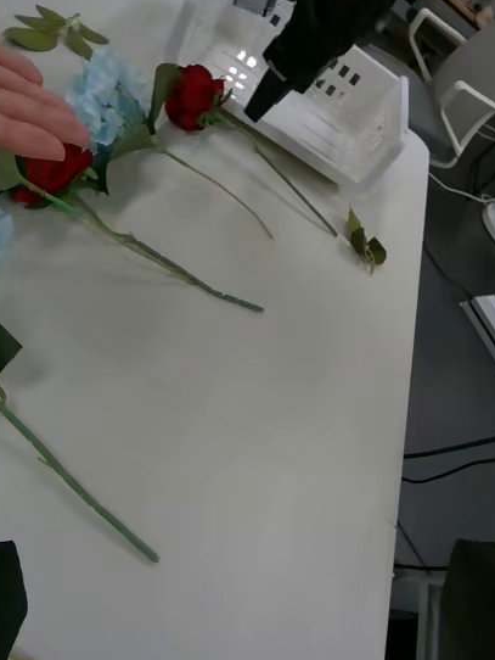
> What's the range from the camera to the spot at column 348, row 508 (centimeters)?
About 47.3 cm
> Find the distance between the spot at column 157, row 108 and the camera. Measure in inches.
About 22.4 in
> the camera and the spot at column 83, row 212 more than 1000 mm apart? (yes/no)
No
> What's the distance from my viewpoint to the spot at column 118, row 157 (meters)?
About 0.560 m
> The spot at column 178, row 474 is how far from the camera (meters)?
About 0.405 m
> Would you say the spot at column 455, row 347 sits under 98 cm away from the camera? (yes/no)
No
